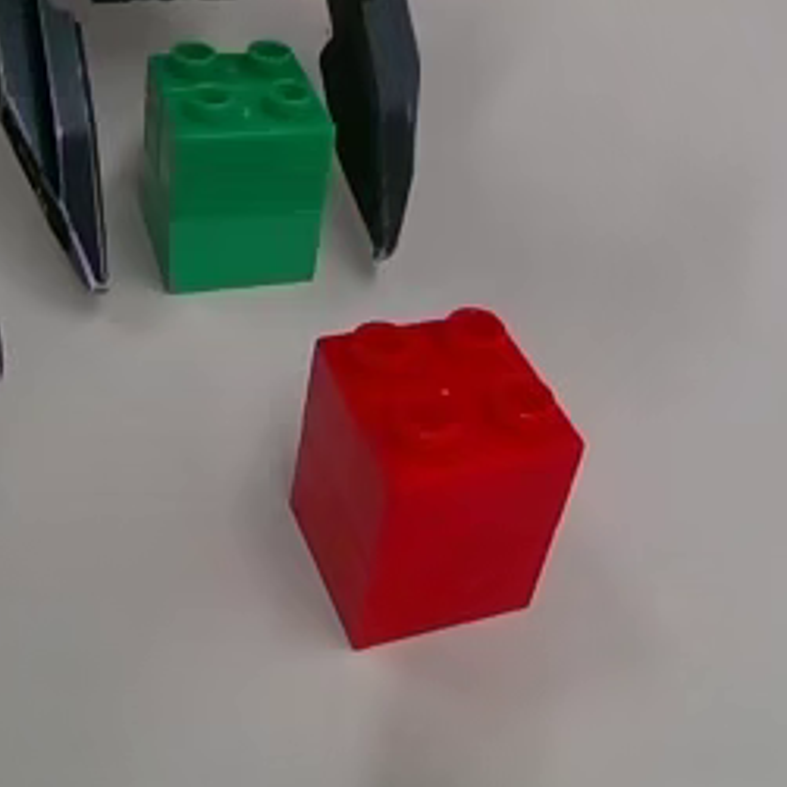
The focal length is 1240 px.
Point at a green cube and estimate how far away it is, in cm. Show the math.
Position in the image: (239, 133)
Endpoints: (238, 54), (238, 286)
Size in the image = 286 − 54 = 232 px
Real size ≈ 4.6 cm
Distance = focal length × real size ÷ size in the image = 1240 × 4.6 ÷ 232 = 24.6 cm
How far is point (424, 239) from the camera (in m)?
0.28
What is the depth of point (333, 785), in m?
0.17
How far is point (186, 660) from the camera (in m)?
0.18
